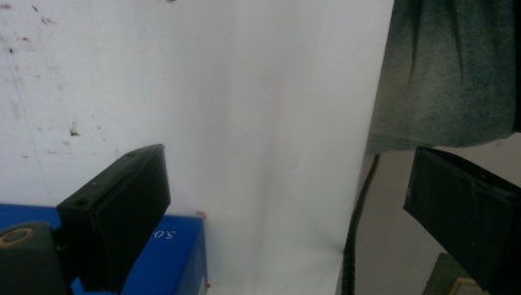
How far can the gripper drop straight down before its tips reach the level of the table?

11.4 cm.

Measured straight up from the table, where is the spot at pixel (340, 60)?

0.0 cm.

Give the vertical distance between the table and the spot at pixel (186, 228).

1.6 cm.

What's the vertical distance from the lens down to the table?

21.8 cm.

